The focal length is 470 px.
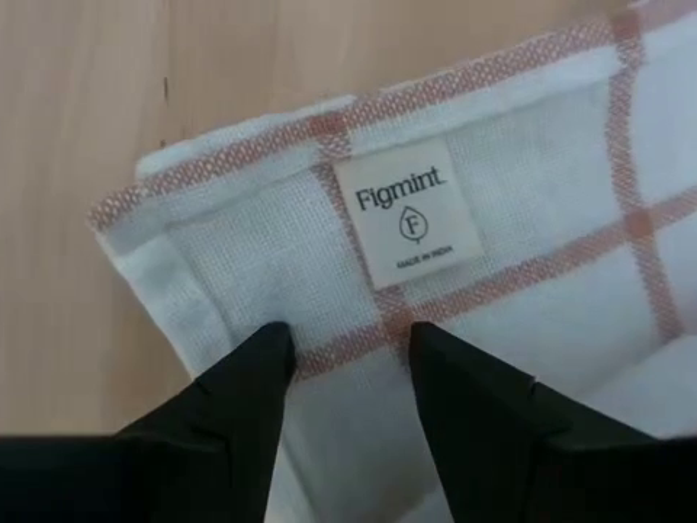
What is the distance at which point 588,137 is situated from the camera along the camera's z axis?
12.1 centimetres

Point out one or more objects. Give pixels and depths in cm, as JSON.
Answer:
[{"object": "white tag", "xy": [407, 211], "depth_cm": 11.1}]

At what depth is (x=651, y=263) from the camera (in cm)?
12.6

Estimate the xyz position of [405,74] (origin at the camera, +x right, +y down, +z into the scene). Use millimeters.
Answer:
(12, -41, 105)

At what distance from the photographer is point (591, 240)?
0.123m

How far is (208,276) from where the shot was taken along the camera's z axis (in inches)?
3.98

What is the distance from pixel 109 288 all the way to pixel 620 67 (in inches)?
5.07

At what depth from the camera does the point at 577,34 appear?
0.114 m

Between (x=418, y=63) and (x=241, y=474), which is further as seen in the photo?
(x=418, y=63)

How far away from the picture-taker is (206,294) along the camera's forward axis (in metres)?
0.101

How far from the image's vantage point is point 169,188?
0.308 ft

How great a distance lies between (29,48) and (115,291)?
49 millimetres

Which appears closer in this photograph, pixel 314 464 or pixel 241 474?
pixel 241 474

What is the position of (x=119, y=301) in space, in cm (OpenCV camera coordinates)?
(-4.7, 0.8, 9.3)

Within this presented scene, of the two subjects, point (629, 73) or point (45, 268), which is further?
point (629, 73)

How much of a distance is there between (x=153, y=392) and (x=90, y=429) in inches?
0.57

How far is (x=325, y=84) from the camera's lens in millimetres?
99

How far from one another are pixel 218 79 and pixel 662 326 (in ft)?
0.406
